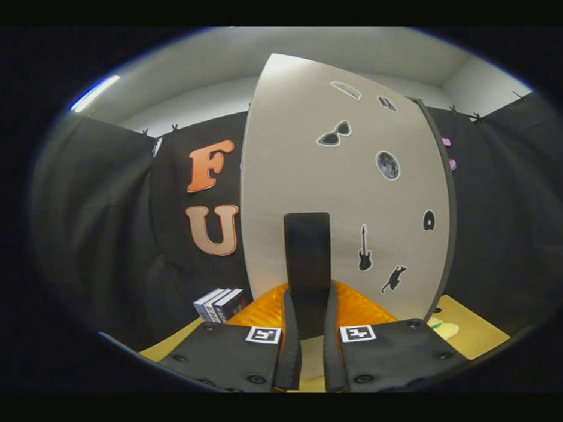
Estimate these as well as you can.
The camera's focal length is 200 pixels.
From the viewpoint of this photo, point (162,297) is 36 inches away.
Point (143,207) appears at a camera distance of 39 inches.
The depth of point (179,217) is 38 inches.
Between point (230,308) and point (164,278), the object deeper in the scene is point (164,278).
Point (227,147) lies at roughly 36 inches from the camera.
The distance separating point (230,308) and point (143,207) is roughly 35 inches.
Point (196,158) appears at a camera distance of 38 inches.
